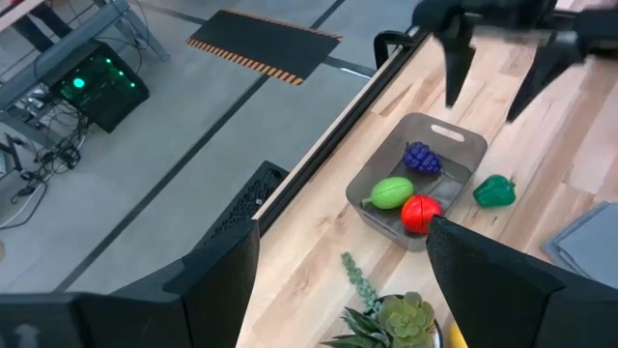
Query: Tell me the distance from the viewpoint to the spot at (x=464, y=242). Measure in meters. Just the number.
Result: 0.083
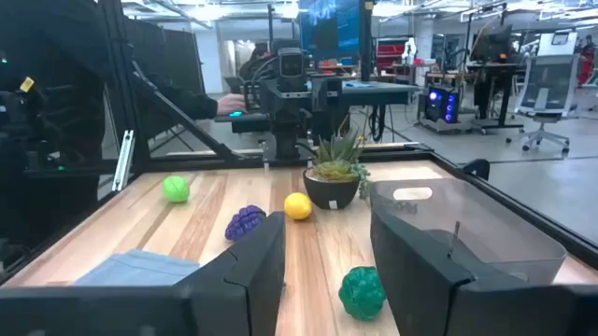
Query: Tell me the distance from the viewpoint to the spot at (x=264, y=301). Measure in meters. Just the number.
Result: 0.071
